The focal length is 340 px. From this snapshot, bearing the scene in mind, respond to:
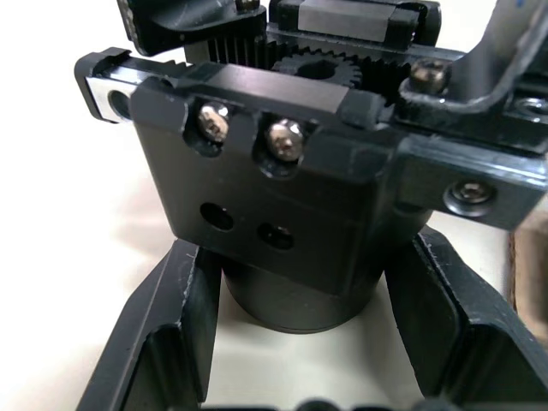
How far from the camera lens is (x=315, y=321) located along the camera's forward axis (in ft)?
0.26

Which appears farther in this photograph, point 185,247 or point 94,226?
point 94,226

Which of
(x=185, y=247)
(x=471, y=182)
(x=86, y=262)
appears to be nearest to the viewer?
(x=471, y=182)

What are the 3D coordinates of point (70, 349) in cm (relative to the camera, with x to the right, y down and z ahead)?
(-5.2, 3.8, 8.5)

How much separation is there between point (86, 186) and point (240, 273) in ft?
0.27

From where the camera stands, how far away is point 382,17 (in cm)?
6.2

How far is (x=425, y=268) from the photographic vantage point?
66 mm

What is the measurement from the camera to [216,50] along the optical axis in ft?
0.24

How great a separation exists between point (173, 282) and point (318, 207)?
33 mm

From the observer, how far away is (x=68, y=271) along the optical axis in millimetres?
101

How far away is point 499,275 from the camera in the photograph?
99 millimetres

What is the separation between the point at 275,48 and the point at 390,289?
0.06 metres

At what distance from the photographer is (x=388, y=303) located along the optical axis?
9.3 cm

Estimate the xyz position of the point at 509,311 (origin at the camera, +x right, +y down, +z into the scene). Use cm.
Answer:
(4.1, 1.9, 5.8)

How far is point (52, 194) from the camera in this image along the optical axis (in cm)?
12.2

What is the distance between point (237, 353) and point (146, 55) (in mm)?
72

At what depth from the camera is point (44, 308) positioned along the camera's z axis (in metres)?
0.09

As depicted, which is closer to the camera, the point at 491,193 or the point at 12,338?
the point at 491,193

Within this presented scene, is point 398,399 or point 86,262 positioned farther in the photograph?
point 86,262

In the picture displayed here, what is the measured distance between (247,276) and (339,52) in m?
0.05

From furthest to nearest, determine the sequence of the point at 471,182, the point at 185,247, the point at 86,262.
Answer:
1. the point at 86,262
2. the point at 185,247
3. the point at 471,182

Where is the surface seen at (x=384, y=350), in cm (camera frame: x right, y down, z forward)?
(2.8, 3.8, 8.5)
